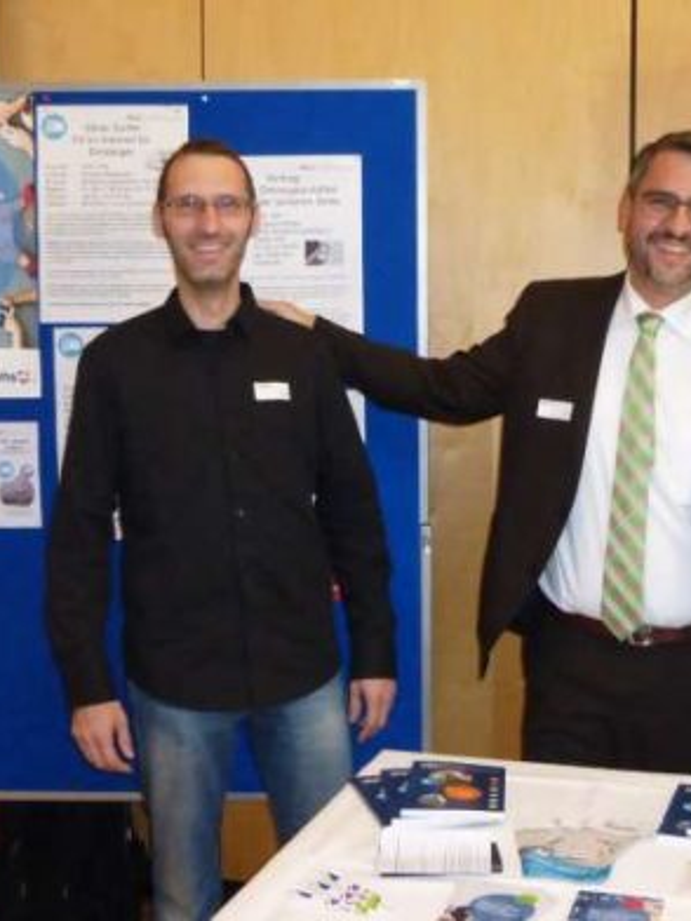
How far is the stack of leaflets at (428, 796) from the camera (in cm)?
160.7
